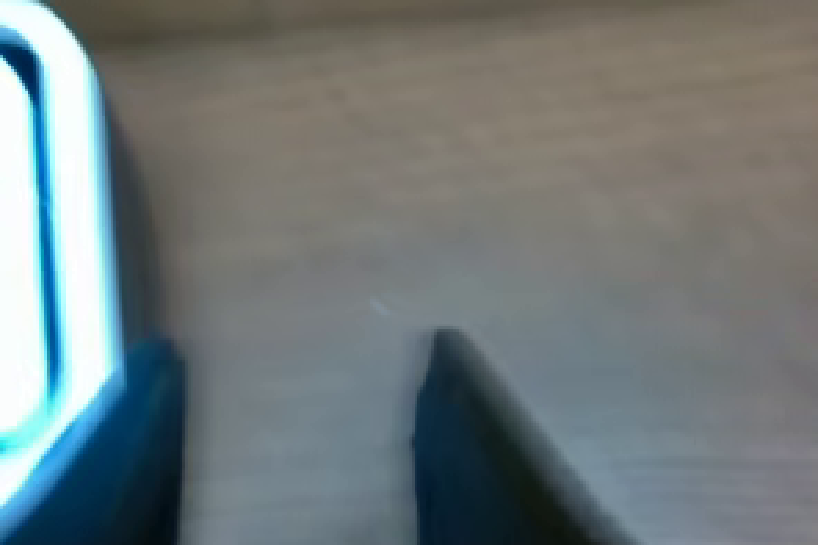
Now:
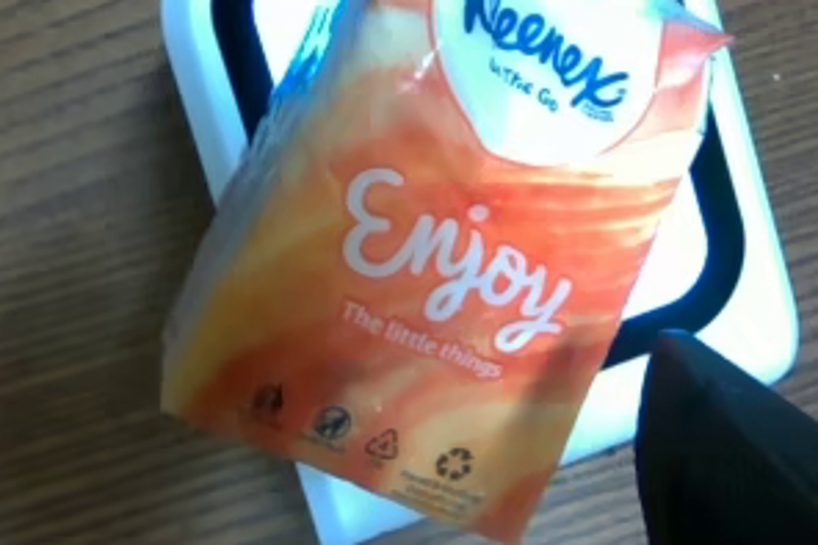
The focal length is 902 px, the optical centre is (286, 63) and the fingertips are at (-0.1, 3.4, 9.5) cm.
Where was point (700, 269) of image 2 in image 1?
[33, 408]
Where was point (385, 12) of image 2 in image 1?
out of view
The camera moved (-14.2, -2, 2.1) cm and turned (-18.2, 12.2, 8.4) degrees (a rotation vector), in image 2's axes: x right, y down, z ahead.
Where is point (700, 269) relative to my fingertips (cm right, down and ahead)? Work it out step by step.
In image 1: (33, 408)
Lens distortion: small
With the camera's turn undone = (33, 408) rotated by (18.2, -12.2, -8.4) degrees = (-128, 167)
Parallax in x = -128 − 700 = -828 px
Pixels from centre = -128 − 286 = -414 px
Depth = (focal length × move right − pixels from centre × move ahead) ÷ parallax = (902 × (-14.2) − (-414) × 2.1) ÷ (-828) = (-12808.4 − (-869.4)) ÷ (-828) = -11939 ÷ (-828) = 14.4 cm
Right of the camera = (x − centre x) × depth ÷ focal length = (700 − 286) × 14.4 ÷ 902 = 6.6 cm
Down from the camera = (y − centre y) × depth ÷ focal length = (269 − 63) × 14.4 ÷ 902 = 3.3 cm
Offset = (right, down, depth) − fingertips = (6.6, 3.3, 14.4) − (-0.1, 3.4, 9.5) = (6.7, -0.1, 4.9) cm
Would closing now pinch that exact spot? no
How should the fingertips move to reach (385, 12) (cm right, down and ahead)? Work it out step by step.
In image 1: out of view, so can't triangulate
Depth by eye ≈ 10.0 cm
Right of the camera = (x − centre x) × depth ÷ focal length = (385 − 286) × 10.0 ÷ 902 = 1.1 cm
Down from the camera = (y − centre y) × depth ÷ focal length = (12 − 63) × 10.0 ÷ 902 = -0.6 cm
Offset = (right, down, depth) − fingertips = (1.1, -0.6, 10.0) − (-0.1, 3.4, 9.5) = (1.2, -4.0, 0.5) cm
Would closing now pinch that exact spot? no
